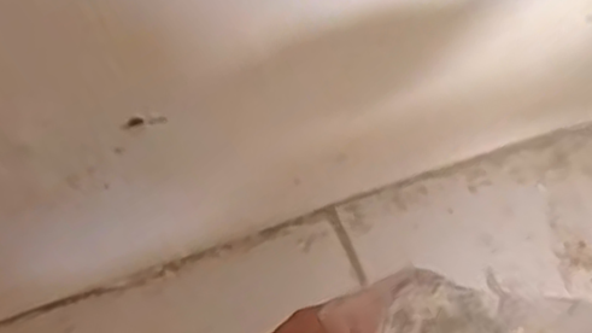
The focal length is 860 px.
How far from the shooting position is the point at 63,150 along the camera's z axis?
38.5 cm

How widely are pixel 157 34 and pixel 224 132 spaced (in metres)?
0.100

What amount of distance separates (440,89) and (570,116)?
0.503ft

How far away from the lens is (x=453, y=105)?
49.3cm

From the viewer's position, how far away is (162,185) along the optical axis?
0.457m

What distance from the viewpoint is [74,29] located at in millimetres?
313

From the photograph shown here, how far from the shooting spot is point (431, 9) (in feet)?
1.260

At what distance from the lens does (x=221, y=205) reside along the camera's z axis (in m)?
0.511

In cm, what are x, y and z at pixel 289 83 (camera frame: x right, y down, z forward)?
(-0.2, -3.8, 40.1)

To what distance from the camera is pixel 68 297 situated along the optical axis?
56.7cm

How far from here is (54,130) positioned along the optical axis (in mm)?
367

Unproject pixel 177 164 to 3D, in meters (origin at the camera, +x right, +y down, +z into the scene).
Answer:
(-0.059, 0.000, 0.439)

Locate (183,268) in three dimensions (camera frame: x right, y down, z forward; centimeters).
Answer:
(-7.3, 6.8, 57.1)

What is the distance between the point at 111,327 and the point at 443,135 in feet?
0.821

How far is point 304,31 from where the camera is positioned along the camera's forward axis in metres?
0.363
